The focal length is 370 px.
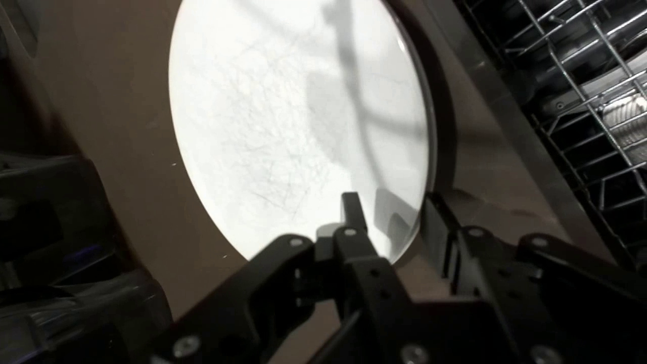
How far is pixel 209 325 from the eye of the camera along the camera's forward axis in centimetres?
8.6

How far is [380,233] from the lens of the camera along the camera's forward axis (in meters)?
0.199

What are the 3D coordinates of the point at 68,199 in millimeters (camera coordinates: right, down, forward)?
(-331, 21, 476)

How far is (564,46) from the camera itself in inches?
15.25

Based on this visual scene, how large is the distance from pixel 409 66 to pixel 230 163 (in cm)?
15.1

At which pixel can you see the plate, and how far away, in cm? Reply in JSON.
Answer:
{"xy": [273, 116], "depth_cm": 23.4}

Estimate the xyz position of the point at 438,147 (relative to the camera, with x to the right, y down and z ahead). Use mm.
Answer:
(55, -17, 182)

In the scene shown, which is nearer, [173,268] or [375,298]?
[375,298]

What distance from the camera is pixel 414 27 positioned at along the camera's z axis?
0.563 ft

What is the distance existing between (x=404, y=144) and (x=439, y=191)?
1.31 inches

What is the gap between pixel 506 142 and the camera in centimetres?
16.2

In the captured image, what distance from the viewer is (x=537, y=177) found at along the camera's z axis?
0.535 feet

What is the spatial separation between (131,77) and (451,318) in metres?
0.366

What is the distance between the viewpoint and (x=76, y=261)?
0.496m

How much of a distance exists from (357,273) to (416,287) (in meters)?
0.134

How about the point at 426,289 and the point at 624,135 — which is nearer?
the point at 426,289

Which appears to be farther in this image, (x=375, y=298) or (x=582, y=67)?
(x=582, y=67)

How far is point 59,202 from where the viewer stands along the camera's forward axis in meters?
0.469
